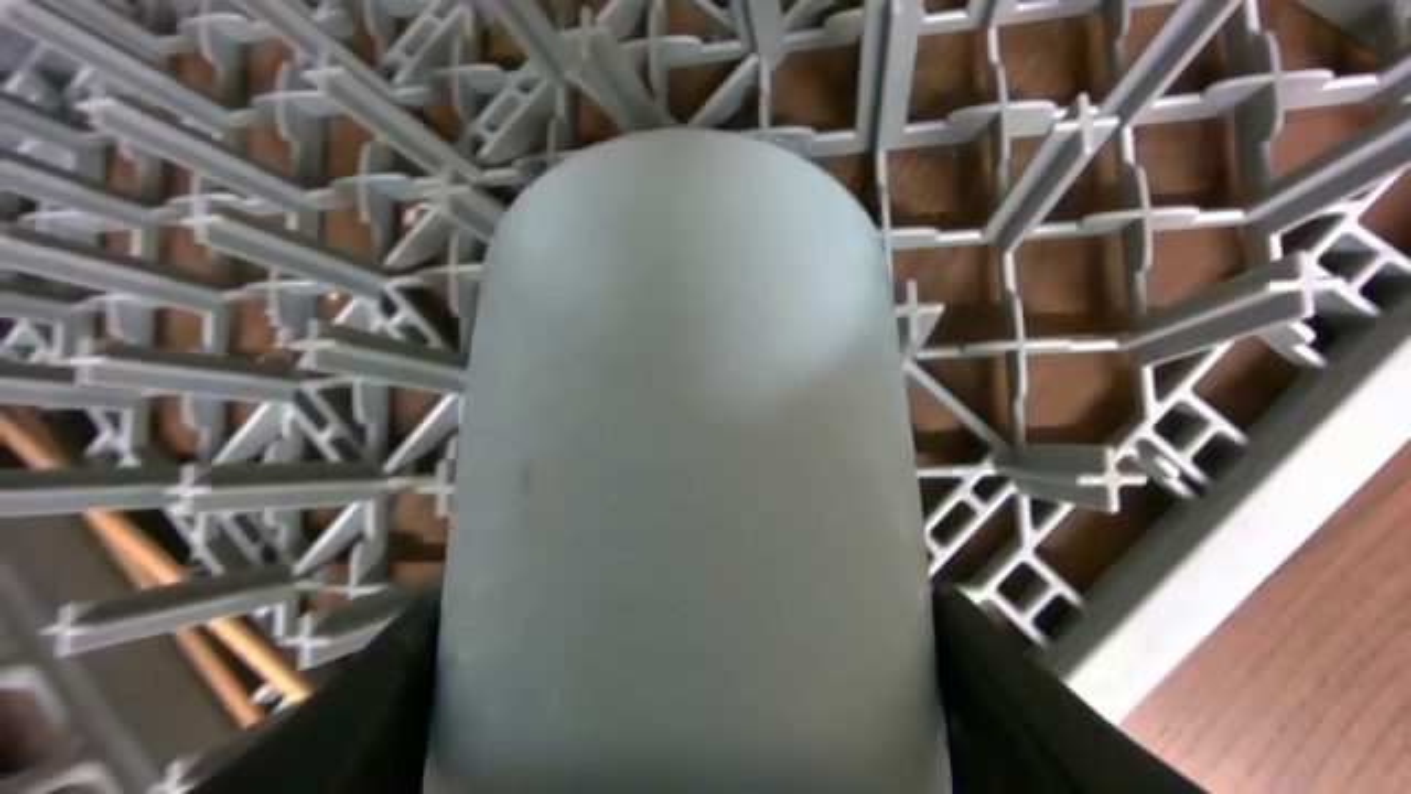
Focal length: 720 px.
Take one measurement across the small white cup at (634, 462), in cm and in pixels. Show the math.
Actual size ≈ 5.8 cm
Edge pixels: (459, 462), (913, 462)
Apparent size = 913 − 459 = 454 px
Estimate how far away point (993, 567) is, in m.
0.219
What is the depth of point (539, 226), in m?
0.096
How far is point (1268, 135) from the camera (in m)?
0.206
